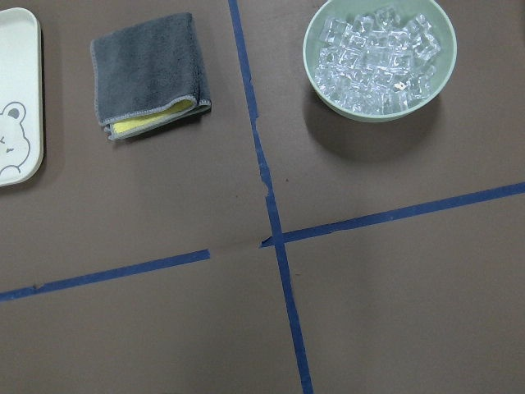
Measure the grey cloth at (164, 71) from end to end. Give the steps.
Real span ≈ 12.5 cm
Endpoints: (95, 90), (202, 62)
Span in pixels = √((202 − 95)² + (90 − 62)²) = 111 px
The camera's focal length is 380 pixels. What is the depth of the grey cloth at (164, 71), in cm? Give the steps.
Distance = focal length × real span / span in pixels = 380 × 12.5 / 111 = 42.8 cm
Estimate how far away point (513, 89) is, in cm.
37.4
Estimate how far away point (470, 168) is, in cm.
36.6
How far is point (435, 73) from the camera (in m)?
0.343
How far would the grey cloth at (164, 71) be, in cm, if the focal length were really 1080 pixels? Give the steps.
Distance = focal length × real span / span in pixels = 1080 × 12.5 / 111 = 121.6 cm
